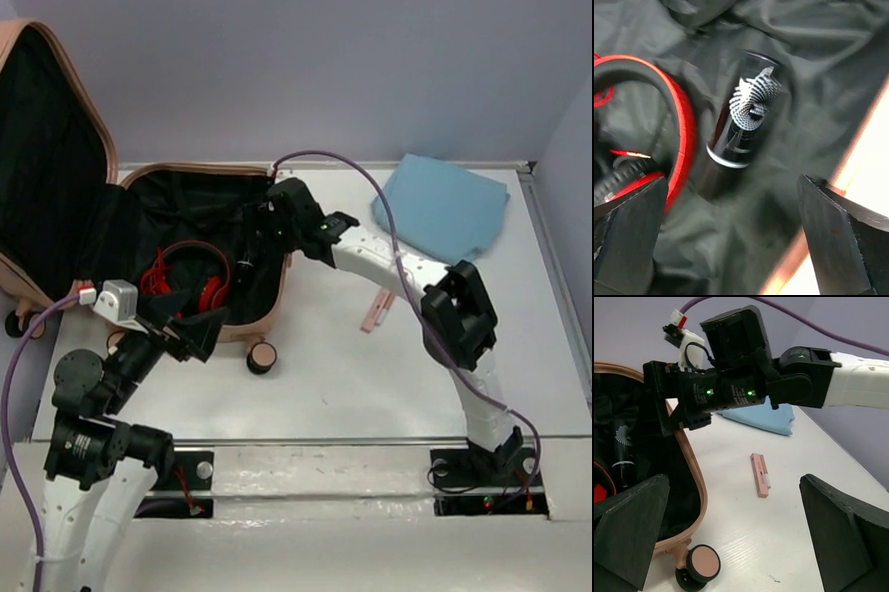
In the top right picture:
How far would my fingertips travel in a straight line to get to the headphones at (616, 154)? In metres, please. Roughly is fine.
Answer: 0.22
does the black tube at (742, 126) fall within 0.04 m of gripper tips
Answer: no
